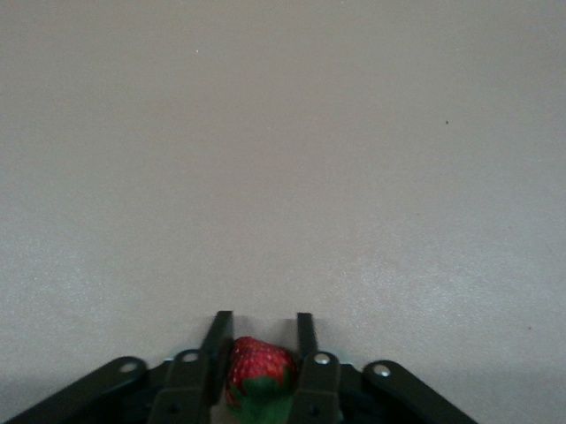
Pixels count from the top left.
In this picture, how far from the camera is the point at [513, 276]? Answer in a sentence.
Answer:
In this image, the depth of the point at [513, 276] is roughly 17.3 centimeters.
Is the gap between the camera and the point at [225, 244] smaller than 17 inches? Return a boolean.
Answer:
True
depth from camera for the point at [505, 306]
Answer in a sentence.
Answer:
The distance between the lens and the point at [505, 306] is 16.8 centimeters.
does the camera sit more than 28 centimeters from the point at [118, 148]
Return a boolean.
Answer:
False
